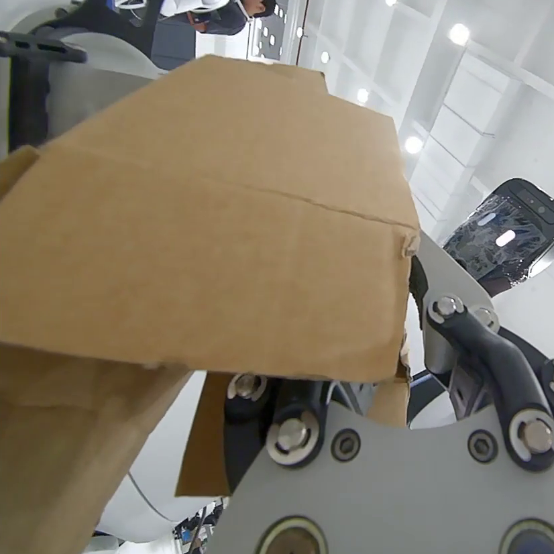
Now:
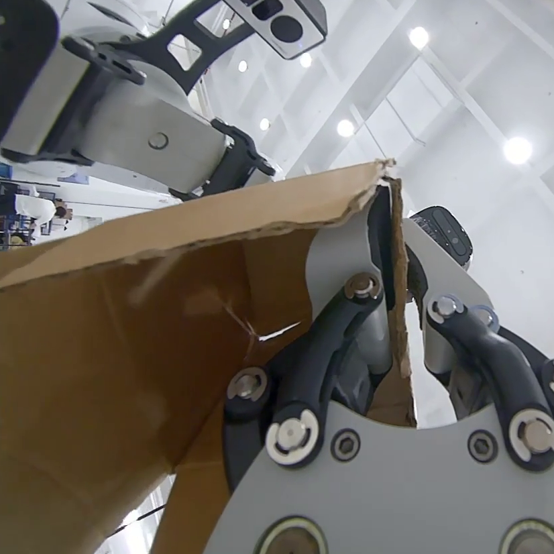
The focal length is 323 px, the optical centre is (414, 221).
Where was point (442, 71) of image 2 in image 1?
[491, 57]
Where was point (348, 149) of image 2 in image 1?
[420, 163]
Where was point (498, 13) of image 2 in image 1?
out of view
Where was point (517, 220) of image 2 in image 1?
out of view
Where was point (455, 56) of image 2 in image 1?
[500, 37]
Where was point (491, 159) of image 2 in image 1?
out of view
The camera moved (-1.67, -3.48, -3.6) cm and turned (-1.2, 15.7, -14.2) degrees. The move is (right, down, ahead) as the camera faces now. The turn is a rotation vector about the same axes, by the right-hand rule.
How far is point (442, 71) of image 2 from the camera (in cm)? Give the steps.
In image 1: (491, 57)
Lens distortion: small
With the camera's turn undone = (491, 57) rotated by (1.2, -15.7, 14.2) degrees = (439, 68)
Disparity in x = 439 - 442 = -3 px, too small to triangulate
Depth ~ 584.1 cm
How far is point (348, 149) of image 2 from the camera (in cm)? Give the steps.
In image 1: (420, 163)
Lens distortion: small
With the camera's turn undone = (420, 163) rotated by (1.2, -15.7, 14.2) degrees = (346, 147)
Disparity in x = 346 - 348 = -2 px, too small to triangulate
Depth ~ 670.0 cm
